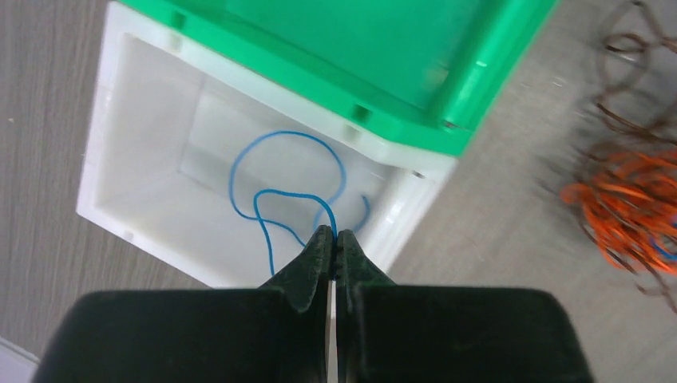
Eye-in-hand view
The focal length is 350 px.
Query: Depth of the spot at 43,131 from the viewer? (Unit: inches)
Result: 11.1 in.
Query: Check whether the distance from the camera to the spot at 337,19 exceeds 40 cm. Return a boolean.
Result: False
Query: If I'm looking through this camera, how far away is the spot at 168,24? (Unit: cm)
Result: 14.9 cm.
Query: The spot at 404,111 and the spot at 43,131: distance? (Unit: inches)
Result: 11.7 in.
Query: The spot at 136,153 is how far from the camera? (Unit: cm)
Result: 20.3 cm.
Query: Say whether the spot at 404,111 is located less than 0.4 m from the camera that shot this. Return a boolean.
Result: True
